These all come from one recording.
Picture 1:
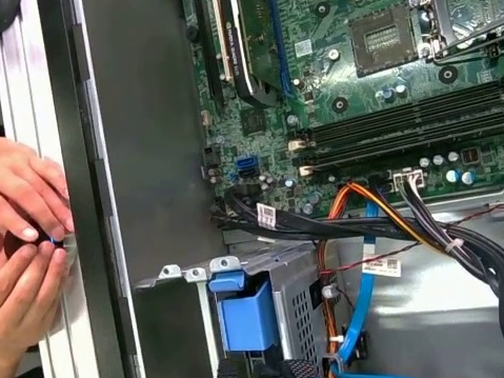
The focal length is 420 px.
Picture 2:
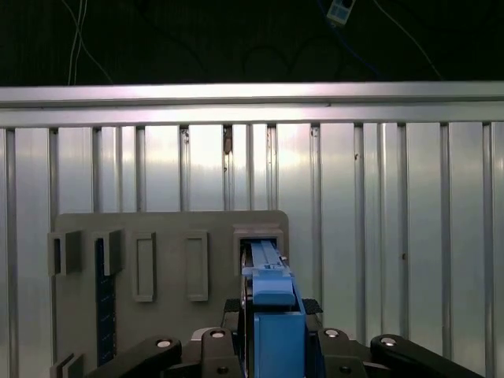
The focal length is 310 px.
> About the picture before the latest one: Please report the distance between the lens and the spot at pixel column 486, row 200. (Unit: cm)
About 29.2cm.
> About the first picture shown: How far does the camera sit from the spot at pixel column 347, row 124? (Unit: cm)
About 31.7cm.
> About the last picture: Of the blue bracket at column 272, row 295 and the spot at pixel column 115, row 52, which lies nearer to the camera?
The blue bracket at column 272, row 295.
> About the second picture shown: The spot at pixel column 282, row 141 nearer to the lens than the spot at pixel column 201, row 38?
Yes.
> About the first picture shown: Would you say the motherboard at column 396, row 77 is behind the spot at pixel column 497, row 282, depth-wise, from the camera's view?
Yes.
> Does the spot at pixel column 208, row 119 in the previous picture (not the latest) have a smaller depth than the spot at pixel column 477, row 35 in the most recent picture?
Yes.
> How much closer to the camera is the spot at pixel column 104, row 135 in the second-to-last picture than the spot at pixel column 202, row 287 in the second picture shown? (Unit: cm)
3.9cm.
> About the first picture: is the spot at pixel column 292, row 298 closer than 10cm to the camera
No.
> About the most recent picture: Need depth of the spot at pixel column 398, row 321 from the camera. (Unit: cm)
About 28.9cm.
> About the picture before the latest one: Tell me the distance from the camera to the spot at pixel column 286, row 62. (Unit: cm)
About 34.4cm.
